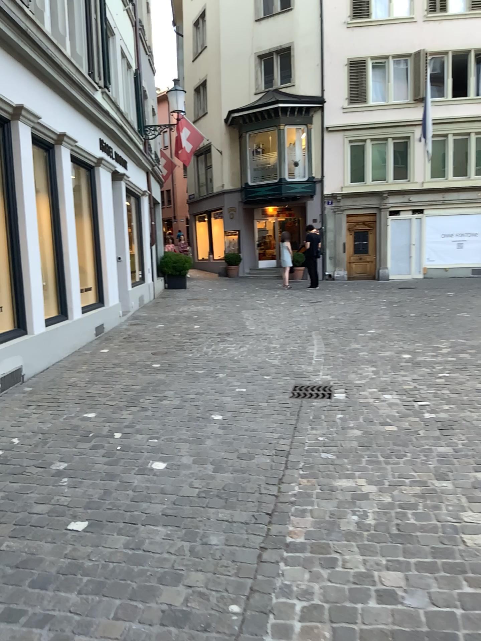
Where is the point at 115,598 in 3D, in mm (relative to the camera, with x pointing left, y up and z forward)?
(465, -1068, 1999)

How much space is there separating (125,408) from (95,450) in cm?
88

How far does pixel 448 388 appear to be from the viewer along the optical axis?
4.47 m

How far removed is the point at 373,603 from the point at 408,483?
3.36 ft

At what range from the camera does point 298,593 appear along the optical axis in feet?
6.62

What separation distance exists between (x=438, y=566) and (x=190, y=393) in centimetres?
284

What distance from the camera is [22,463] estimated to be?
10.6 feet

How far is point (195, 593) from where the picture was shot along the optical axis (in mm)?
2029

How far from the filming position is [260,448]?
345cm

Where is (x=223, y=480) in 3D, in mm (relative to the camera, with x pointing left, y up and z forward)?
(92, -934, 2980)

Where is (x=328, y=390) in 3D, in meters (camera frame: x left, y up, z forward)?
(-0.77, -0.67, 4.65)

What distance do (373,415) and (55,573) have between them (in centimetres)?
254

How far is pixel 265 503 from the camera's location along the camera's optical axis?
272 cm

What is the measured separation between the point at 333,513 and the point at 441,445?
1080 millimetres

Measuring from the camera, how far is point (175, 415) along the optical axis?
4.08m

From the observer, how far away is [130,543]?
2.35m

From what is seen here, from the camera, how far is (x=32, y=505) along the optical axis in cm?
271
